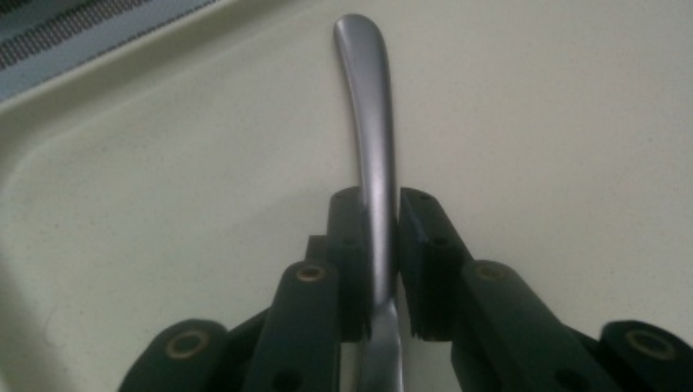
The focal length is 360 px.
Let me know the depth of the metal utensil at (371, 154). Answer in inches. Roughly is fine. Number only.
4

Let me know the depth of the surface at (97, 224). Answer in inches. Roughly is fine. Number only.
4

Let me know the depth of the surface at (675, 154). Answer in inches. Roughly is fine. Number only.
6

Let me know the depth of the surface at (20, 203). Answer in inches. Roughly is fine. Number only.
4

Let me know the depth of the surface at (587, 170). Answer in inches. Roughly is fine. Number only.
5

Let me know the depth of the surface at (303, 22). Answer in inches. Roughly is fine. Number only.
5

